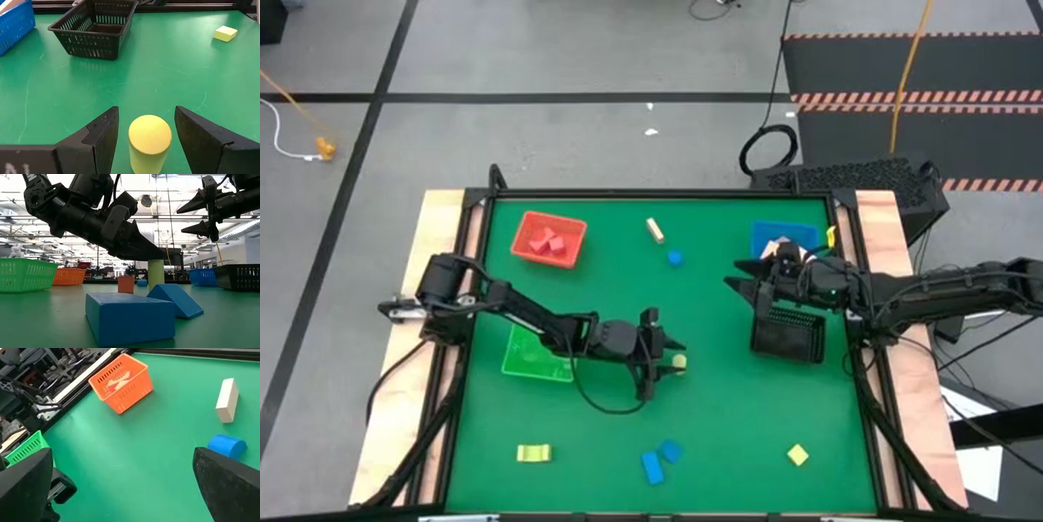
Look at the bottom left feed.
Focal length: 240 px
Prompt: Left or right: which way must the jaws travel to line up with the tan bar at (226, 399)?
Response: right

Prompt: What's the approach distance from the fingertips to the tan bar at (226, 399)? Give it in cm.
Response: 20.8 cm

